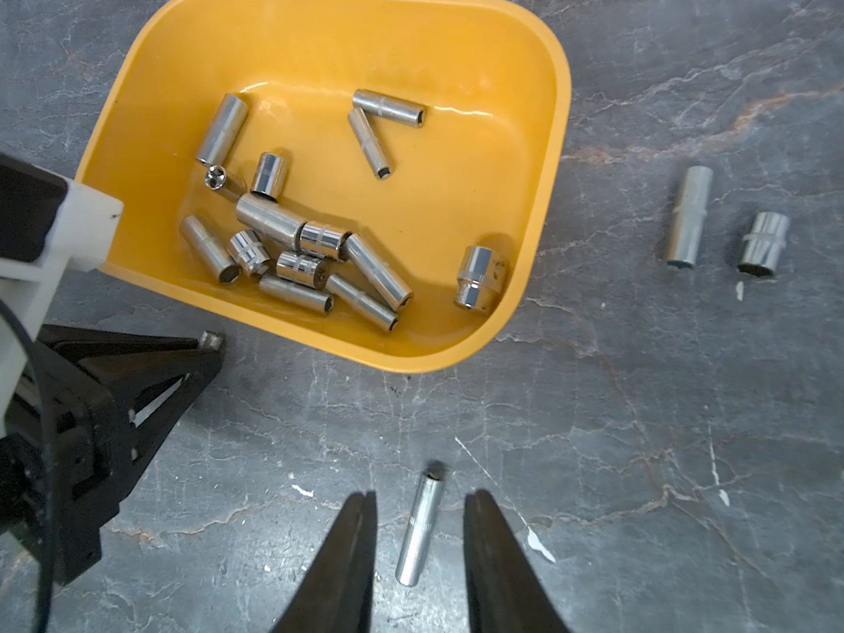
Operator: Euclidean distance, fingertips → the thin socket seen at (x=365, y=255) (cm)?
Robot: Approx. 14.7 cm.
Operator: So is the long slim socket seen at (x=341, y=287) left of the fingers, or right of them?
Robot: Left.
Operator: Tell me how much farther the gripper must advance to line up with the long slim socket seen at (x=341, y=287). Report lengths in cm.
Robot: Approx. 13.8 cm.
